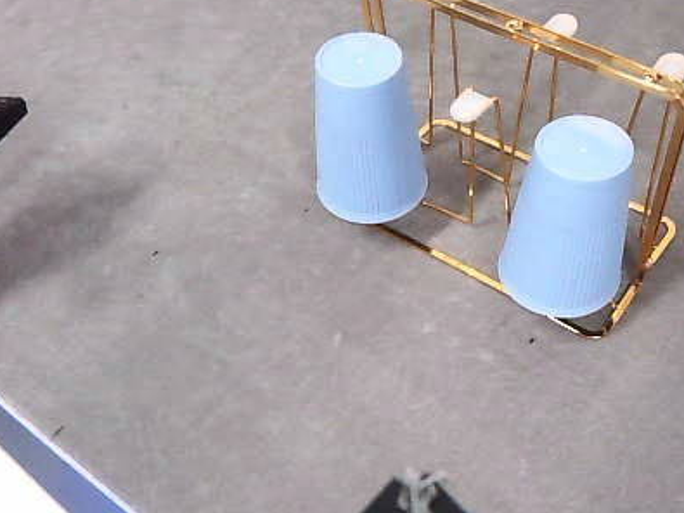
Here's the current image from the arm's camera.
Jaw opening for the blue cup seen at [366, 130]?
I'd estimate 6.4 centimeters.
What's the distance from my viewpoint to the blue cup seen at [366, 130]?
The depth is 47.8 centimeters.
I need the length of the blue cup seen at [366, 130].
It comes to about 11.9 centimeters.
